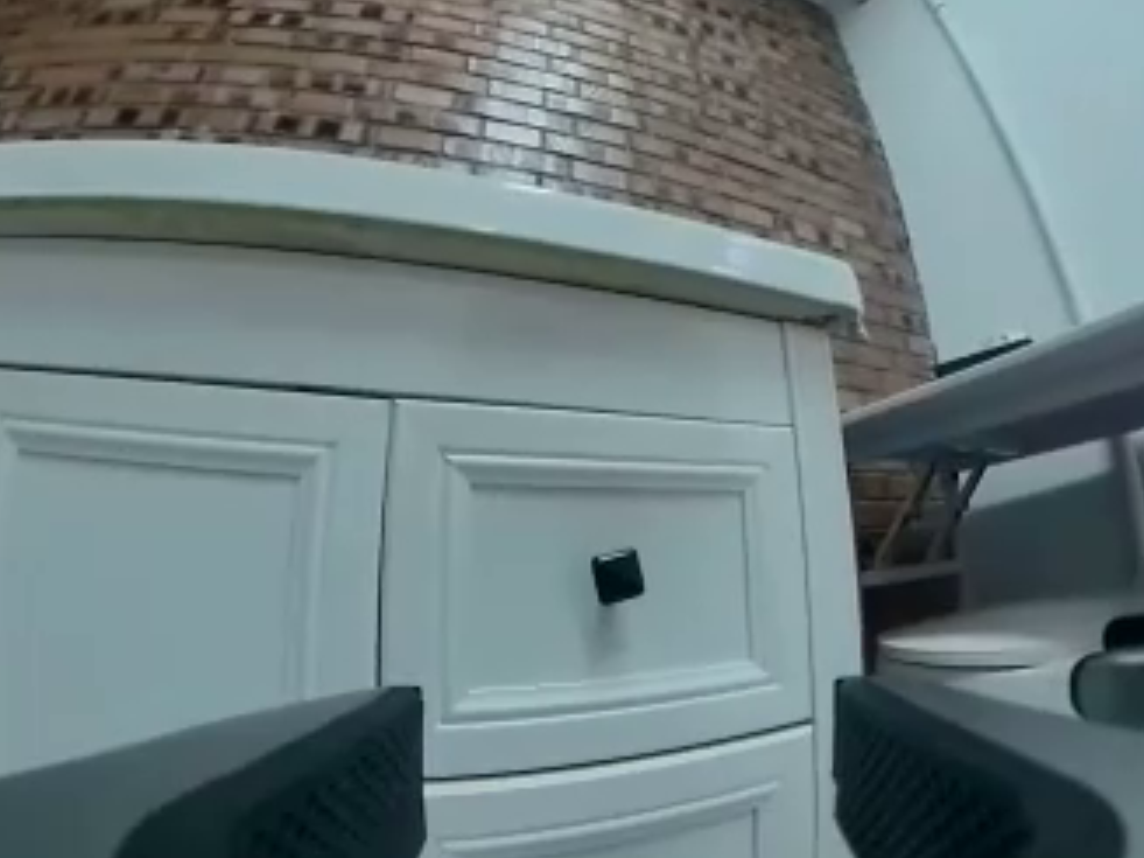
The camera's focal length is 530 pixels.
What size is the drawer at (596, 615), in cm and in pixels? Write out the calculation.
Actual size ≈ 21.4 cm
Edges: (596, 414), (596, 761)
Size in pixels = 761 − 414 = 347 px
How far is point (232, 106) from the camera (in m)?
0.777
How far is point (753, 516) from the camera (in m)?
0.361
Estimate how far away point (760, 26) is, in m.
1.354
